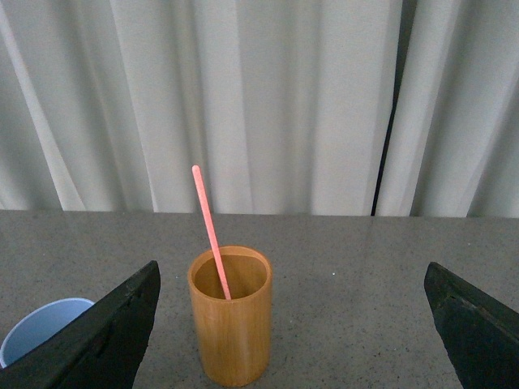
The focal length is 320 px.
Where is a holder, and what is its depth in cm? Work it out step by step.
Pixel: (232, 320)
Edge pixels: (194, 316), (270, 316)
Apparent size = 270 - 194 = 76 px
Actual size ≈ 7.2 cm
Distance from the camera = focal length × actual size / apparent size = 320 × 7.2 / 76 = 30.3 cm
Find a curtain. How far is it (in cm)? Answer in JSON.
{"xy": [391, 121], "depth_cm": 55.8}
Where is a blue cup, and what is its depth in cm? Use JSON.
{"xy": [36, 328], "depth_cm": 29.7}
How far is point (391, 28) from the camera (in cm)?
46.0
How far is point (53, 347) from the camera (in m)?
0.064
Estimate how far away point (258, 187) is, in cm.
60.8
